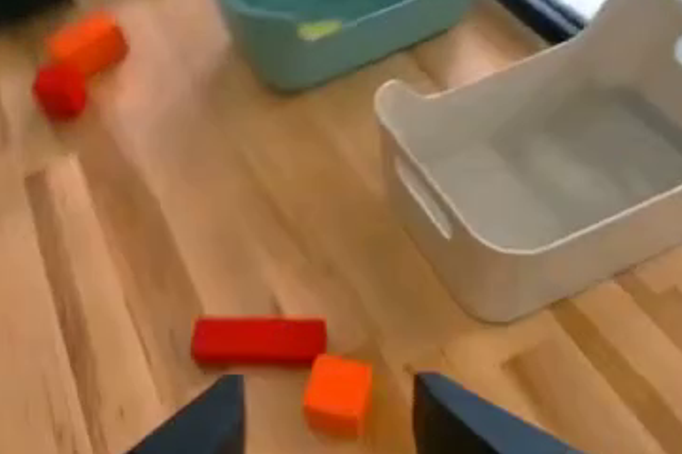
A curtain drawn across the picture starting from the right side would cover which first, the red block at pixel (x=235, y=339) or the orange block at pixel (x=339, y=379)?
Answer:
the orange block
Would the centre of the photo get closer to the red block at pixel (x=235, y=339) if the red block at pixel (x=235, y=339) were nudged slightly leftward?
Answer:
no
